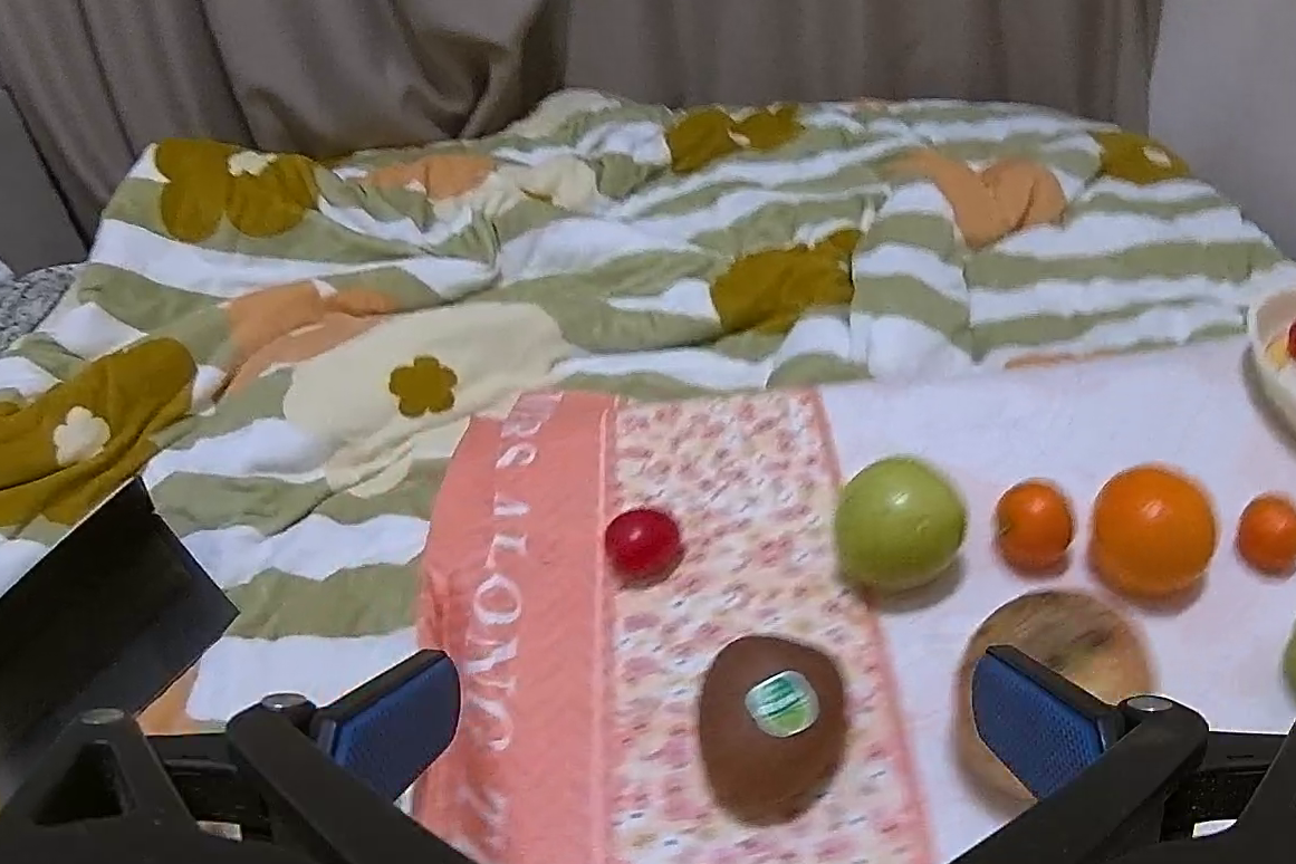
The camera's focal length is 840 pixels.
As for the cloth-covered table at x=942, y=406 and the black box, the farther away is the black box.
As for the red cherry tomato and the green-striped floral duvet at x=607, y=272, the farther away is the green-striped floral duvet.
The physical width of the red cherry tomato comes out to 3.3 cm.
In camera coordinates, the brownish apple has a depth of 26.4 cm.
